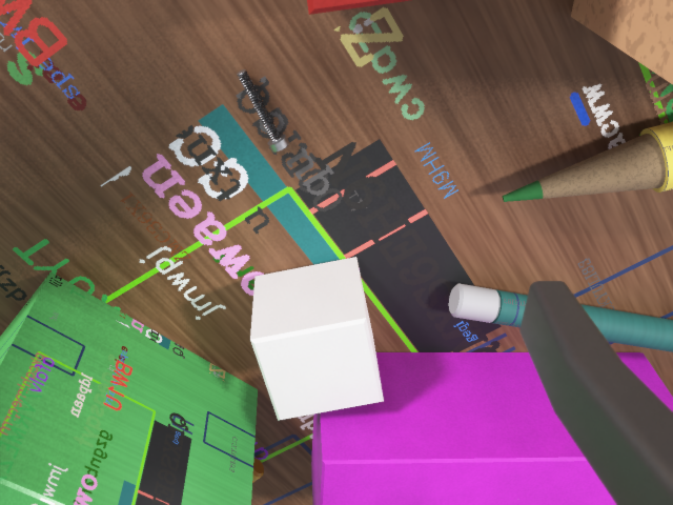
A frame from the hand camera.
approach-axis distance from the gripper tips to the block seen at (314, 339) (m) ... 0.064
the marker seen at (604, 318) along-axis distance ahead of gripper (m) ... 0.091
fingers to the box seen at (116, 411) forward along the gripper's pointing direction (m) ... 0.056
